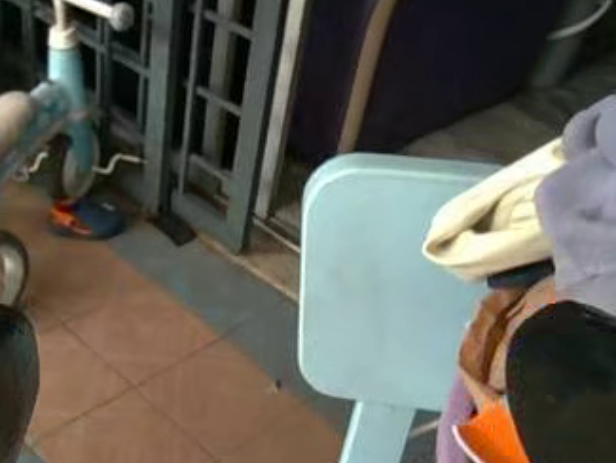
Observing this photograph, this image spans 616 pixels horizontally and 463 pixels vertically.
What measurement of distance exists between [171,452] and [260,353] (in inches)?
9.48

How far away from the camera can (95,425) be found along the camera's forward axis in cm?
105.5

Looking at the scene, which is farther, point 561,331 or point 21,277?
point 21,277

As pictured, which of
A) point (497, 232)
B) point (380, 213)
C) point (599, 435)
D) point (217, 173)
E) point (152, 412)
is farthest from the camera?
point (217, 173)

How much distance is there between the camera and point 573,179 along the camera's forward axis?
32.8cm

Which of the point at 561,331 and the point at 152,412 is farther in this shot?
the point at 152,412

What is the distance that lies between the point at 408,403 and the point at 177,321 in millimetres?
737

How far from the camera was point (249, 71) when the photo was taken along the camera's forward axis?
1.261 meters

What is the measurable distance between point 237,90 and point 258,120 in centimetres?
10.2

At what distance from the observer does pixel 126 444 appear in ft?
3.417

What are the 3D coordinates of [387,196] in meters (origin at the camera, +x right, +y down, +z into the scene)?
(0.051, -0.022, 0.509)

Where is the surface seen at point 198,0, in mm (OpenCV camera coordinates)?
(-184, -379, 1293)

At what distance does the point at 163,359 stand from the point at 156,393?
0.236ft

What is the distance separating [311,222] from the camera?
0.518 m

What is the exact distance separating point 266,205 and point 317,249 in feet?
3.108

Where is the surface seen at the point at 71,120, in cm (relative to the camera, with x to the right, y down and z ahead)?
(-42.0, -19.7, 134.6)

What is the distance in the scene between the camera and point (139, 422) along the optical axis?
1.074m

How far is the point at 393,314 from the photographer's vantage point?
0.540 metres

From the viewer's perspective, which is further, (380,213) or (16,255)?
(16,255)

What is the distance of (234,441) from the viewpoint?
1.077m

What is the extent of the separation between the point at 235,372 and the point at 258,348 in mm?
68

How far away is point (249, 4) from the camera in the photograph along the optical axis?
4.218 ft

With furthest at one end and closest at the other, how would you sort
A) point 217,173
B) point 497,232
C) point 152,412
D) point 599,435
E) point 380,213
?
point 217,173, point 152,412, point 380,213, point 497,232, point 599,435
